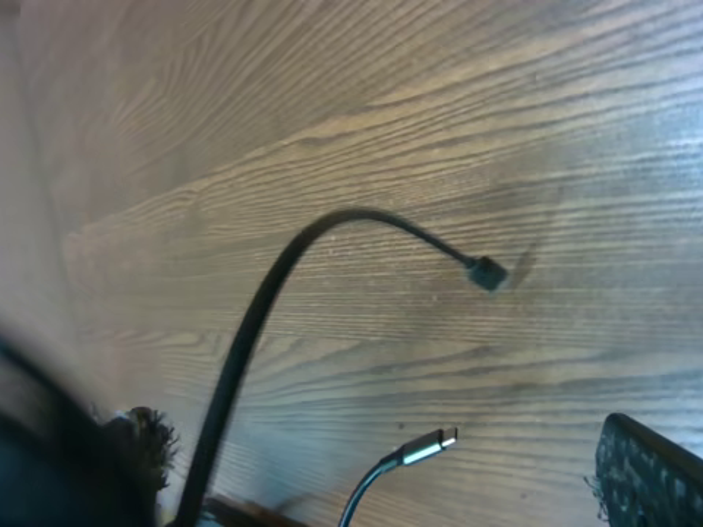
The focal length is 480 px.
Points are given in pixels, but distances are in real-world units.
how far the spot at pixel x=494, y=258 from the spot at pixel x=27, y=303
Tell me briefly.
They're about 854 millimeters apart.

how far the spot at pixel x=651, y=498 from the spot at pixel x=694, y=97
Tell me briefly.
They're about 184 millimeters apart.

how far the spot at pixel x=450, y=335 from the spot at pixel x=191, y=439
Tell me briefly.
They're about 438 millimeters apart.

